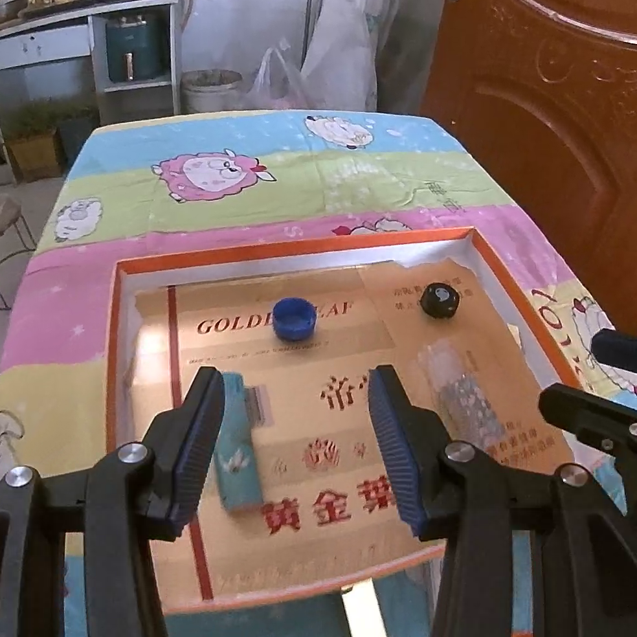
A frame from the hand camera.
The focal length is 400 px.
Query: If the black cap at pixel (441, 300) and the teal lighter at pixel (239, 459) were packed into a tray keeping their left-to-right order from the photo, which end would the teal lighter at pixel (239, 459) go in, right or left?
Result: left
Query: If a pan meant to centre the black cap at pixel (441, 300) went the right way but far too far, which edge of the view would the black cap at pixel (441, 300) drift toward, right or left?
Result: left
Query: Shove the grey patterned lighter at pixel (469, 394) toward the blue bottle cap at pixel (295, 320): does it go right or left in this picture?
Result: left
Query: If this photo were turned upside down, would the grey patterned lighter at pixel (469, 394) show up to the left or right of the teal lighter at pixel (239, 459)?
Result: left
